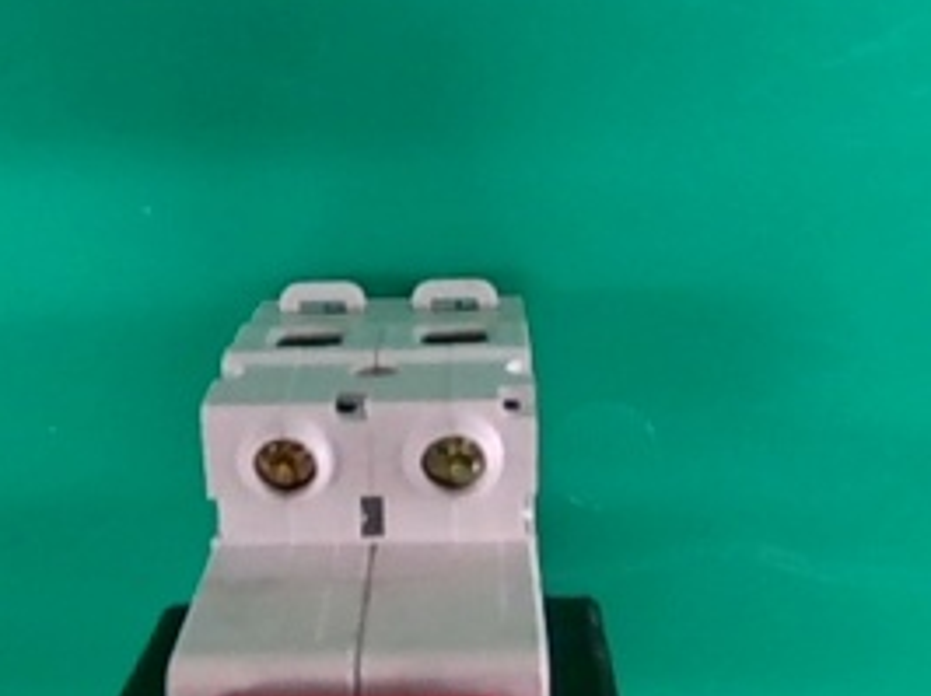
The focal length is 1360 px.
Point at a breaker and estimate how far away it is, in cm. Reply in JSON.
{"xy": [362, 683], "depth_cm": 12.4}
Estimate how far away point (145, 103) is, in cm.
17.9
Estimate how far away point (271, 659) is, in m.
0.12
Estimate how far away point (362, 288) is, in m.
0.18
